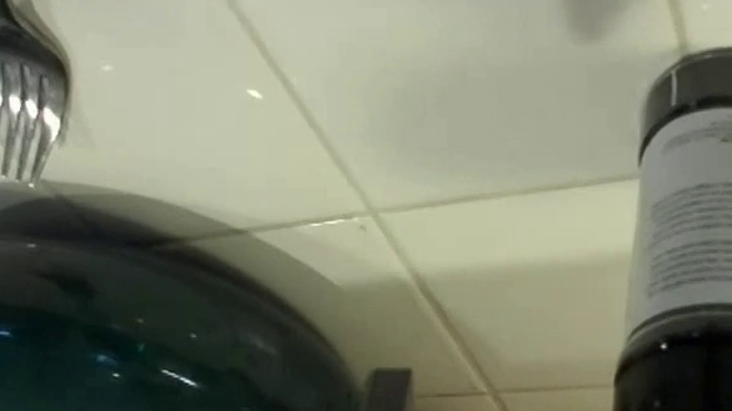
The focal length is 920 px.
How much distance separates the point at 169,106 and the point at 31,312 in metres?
0.082

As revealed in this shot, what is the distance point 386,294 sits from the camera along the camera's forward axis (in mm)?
339

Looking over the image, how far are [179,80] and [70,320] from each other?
8.9 cm

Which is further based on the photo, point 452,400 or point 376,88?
point 452,400

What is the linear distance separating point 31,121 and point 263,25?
87mm

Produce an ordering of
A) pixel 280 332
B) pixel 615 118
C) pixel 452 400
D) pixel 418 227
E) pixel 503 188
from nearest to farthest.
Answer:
pixel 615 118 → pixel 503 188 → pixel 418 227 → pixel 280 332 → pixel 452 400

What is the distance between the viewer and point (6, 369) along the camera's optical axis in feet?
1.008

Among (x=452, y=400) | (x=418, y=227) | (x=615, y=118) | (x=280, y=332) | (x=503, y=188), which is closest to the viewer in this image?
(x=615, y=118)

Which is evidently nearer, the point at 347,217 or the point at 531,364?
the point at 347,217

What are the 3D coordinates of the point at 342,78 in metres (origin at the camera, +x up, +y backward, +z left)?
(0.036, -0.266, 0.006)

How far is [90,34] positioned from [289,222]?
0.282ft

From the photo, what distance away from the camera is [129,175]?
326 millimetres

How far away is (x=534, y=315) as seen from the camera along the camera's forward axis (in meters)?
0.325

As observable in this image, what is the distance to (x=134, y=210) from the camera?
33.9 centimetres

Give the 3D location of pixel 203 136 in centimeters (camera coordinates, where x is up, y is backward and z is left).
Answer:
(2.1, -30.0, 5.0)

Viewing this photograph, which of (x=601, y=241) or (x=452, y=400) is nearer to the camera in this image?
(x=601, y=241)

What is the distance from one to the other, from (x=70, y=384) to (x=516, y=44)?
178 millimetres

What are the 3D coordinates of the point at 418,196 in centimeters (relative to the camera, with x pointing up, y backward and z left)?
(0.3, -29.5, -1.7)

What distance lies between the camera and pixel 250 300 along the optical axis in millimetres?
342

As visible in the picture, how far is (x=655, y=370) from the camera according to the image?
0.170 m

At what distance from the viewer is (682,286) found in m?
0.179

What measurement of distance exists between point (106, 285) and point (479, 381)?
14.7 centimetres

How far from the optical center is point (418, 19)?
24.3cm
